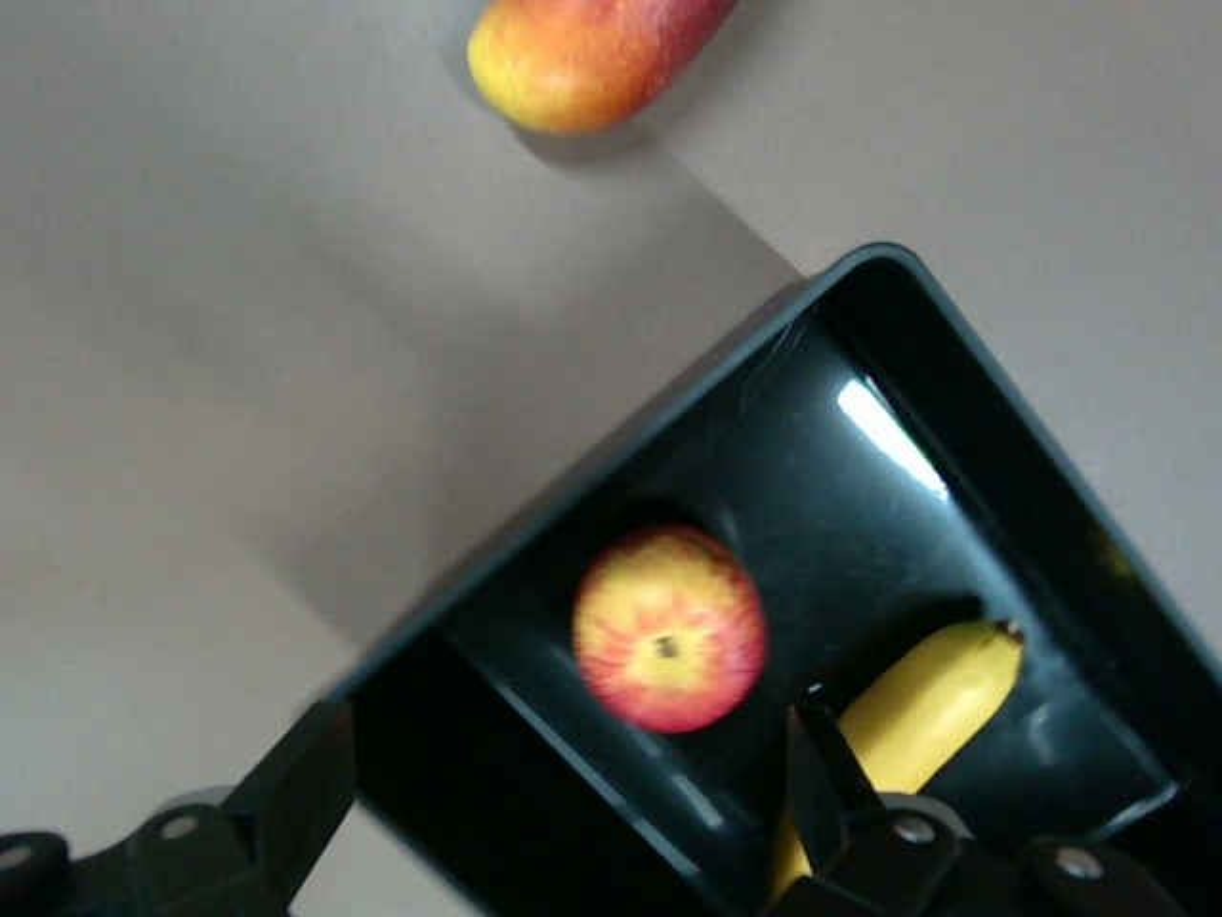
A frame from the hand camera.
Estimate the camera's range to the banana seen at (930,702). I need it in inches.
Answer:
Looks like 11.7 in.
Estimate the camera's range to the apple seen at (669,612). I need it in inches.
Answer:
Looks like 10.0 in.
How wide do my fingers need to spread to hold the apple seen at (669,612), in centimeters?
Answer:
Looks like 7.1 cm.
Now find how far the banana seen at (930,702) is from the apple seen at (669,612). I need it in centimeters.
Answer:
Straight line: 12.4 cm.
